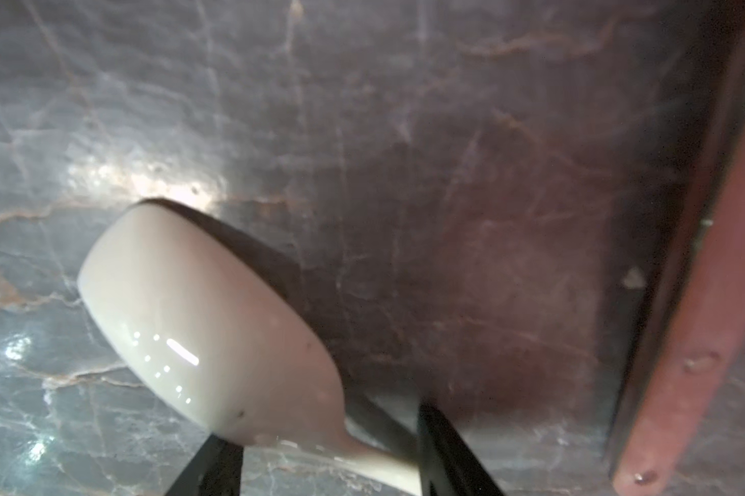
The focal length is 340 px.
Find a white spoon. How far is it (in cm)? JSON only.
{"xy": [207, 334], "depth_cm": 6.6}
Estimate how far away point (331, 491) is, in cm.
11.3
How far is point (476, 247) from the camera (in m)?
0.07
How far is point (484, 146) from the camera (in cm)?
6.0
